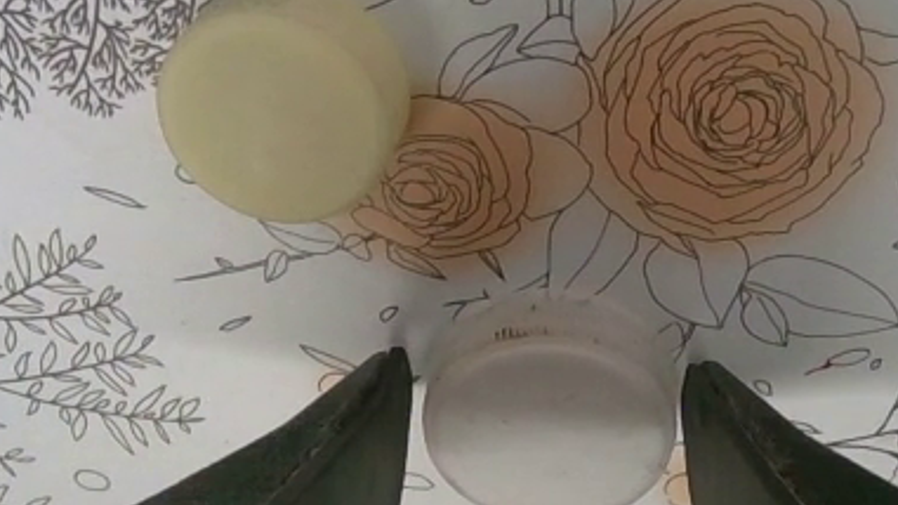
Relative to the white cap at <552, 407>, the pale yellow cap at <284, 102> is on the left in the image.
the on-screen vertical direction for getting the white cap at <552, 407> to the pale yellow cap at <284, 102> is up
